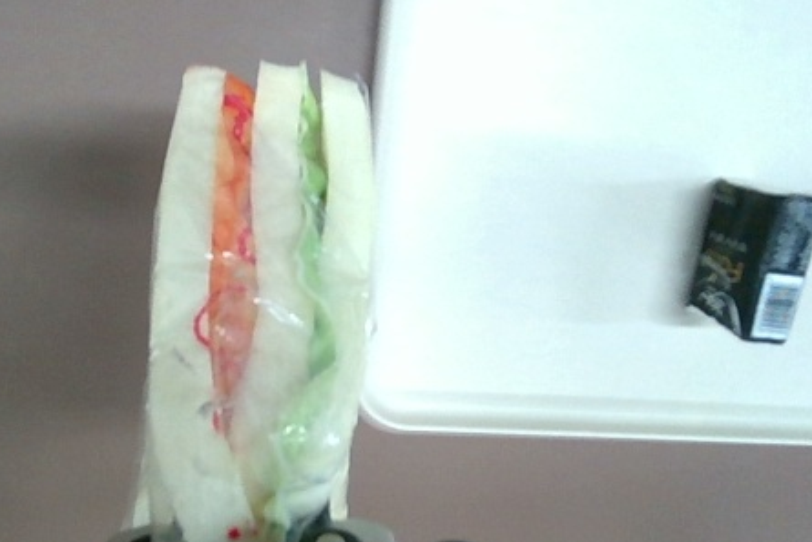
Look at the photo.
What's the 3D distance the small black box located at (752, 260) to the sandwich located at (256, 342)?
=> 29.0 cm.
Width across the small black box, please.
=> 5.0 cm.
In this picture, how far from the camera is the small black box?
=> 33.0 cm.
